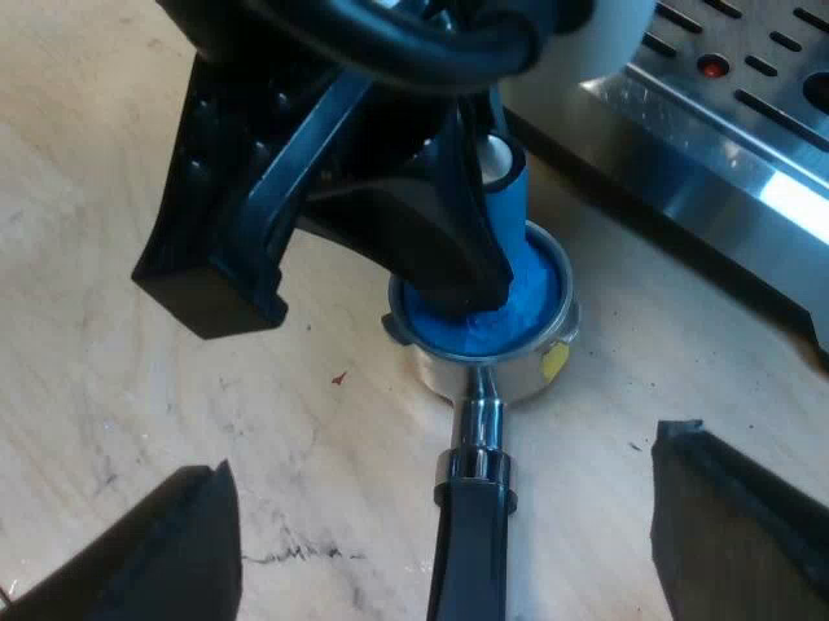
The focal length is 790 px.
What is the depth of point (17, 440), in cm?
27.3
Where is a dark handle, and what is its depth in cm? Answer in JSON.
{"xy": [470, 555], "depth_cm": 22.7}
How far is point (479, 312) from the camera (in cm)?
23.0
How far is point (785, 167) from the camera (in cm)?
25.1
